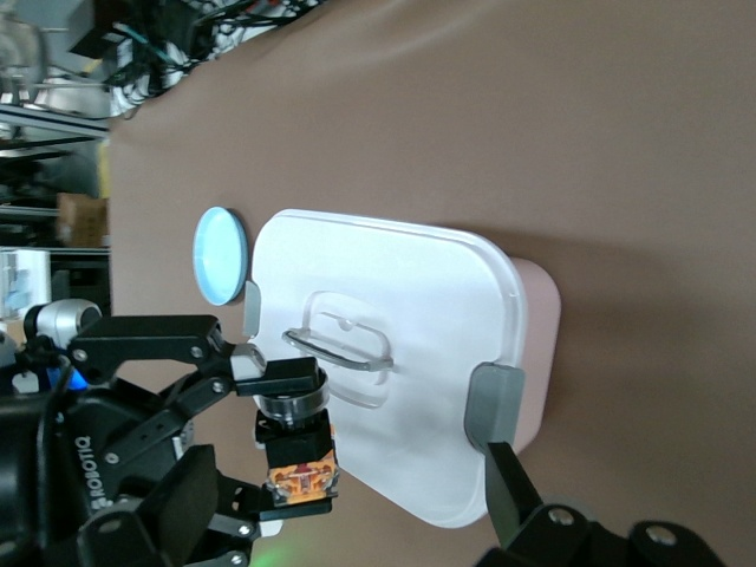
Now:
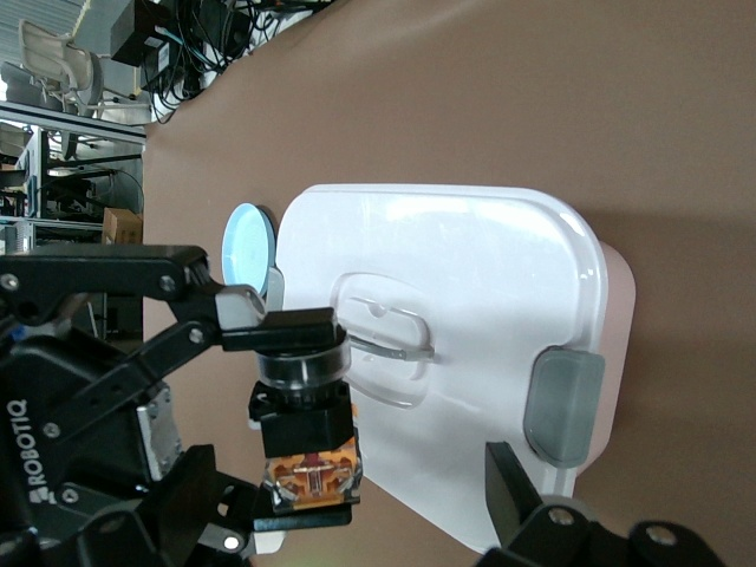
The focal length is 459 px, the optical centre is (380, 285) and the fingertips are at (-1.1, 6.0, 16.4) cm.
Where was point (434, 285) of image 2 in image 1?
[392, 307]
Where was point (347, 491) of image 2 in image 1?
[328, 489]
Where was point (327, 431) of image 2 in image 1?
[313, 447]
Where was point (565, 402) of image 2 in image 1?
[494, 407]
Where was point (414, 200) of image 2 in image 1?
[374, 233]
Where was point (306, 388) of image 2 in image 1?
[297, 419]
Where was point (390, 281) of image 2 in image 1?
[356, 301]
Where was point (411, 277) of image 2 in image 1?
[374, 298]
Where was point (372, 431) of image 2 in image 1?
[345, 428]
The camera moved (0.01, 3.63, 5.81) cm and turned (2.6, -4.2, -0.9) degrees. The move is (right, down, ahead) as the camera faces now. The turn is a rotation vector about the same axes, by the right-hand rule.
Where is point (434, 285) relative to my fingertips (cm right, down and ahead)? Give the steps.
Same point in image 1: (392, 307)
Lens distortion: small
Corrected for the turn = (392, 307) rotated by (-2.6, 4.2, 0.9) degrees = (425, 329)
Parallax in y = 329 - 285 = 44 px
Pixels from centre = 329 - 285 = 44 px
Depth = (focal length × move down - pixels from centre × move ahead) / parallax = (459 × 3.63 - 44 × 5.81) / 44 = (1666.17 - 255.64) / 44 = 1410.53 / 44 = 32.1 cm
Right of the camera = (x - centre x) × depth / focal length = (434 - 380) × 32.1 / 459 = 3.8 cm
Down from the camera = (y - centre y) × depth / focal length = (285 - 285) × 32.1 / 459 = 0.0 cm
From the fingertips = (right, down, depth) - fingertips = (3.8, 0.0, 32.1) - (-1.1, 6.0, 16.4) = (4.9, -6.0, 15.7) cm
If I closed now, would that point be between the fingertips? no
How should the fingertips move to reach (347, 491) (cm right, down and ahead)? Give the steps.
Same point in image 1: (328, 489)
Lens distortion: small, but the point shifts too little to triangulate reliably
Depth ≈ 16.1 cm
Right of the camera = (x - centre x) × depth / focal length = (347 - 380) × 16.1 / 459 = -1.2 cm
Down from the camera = (y - centre y) × depth / focal length = (491 - 285) × 16.1 / 459 = 7.2 cm
From the fingertips = (right, down, depth) - fingertips = (-1.2, 7.2, 16.1) - (-1.1, 6.0, 16.4) = (-0.1, 1.2, -0.3) cm
If I closed now, would that point be between the fingertips? maybe
